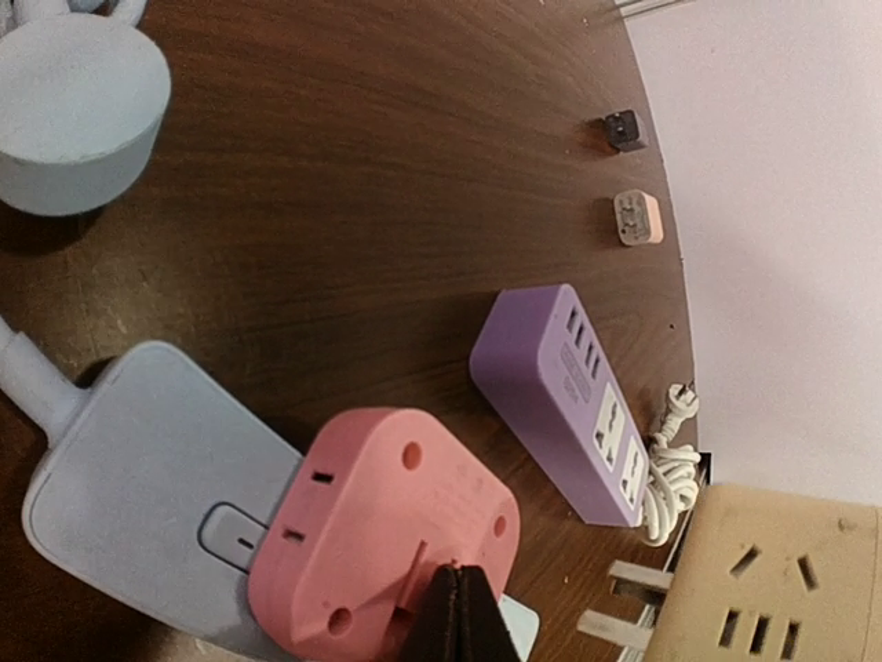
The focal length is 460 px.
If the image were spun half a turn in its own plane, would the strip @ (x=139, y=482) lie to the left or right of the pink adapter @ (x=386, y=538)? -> right
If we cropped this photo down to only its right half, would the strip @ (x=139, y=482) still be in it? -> no
